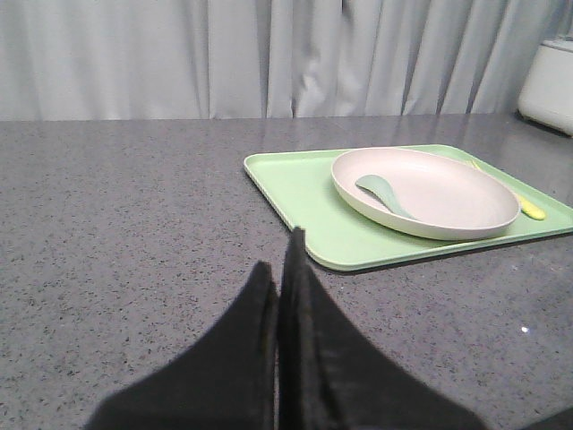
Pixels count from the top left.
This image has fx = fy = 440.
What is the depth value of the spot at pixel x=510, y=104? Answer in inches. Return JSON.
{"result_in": 41.7}
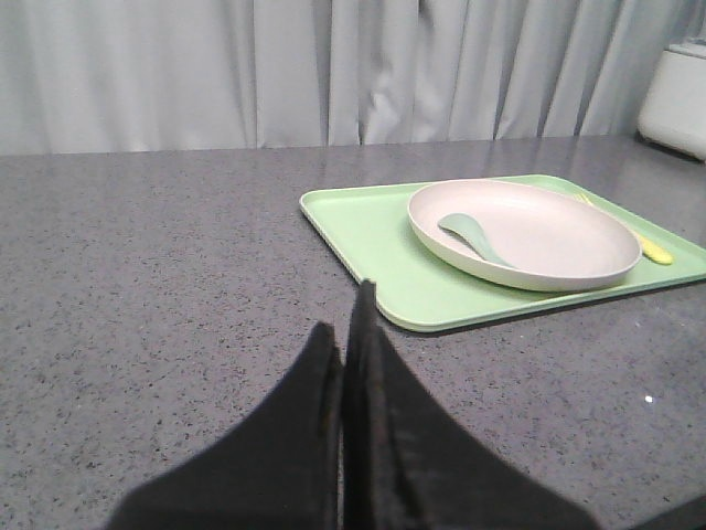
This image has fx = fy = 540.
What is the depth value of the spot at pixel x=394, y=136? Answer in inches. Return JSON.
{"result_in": 34.2}
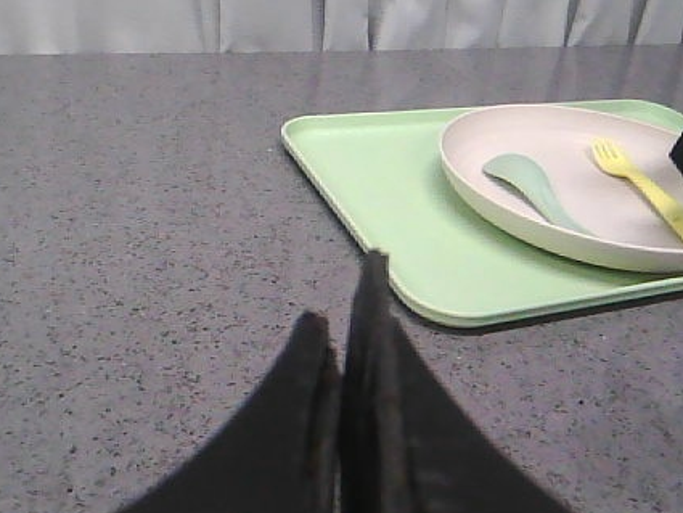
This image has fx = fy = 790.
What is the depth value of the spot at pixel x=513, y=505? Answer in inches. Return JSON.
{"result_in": 2.8}
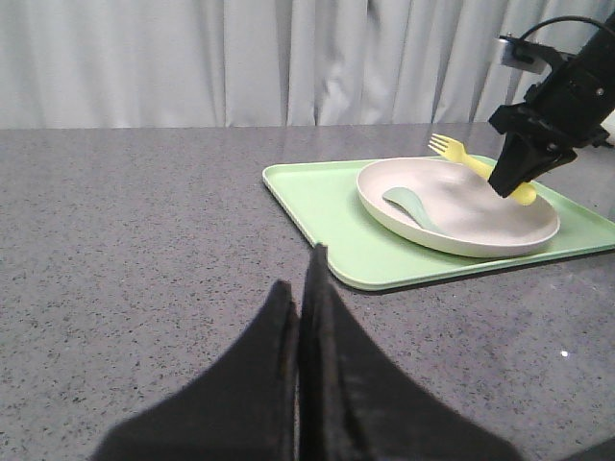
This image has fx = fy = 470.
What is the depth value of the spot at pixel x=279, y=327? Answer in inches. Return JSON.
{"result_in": 3.8}
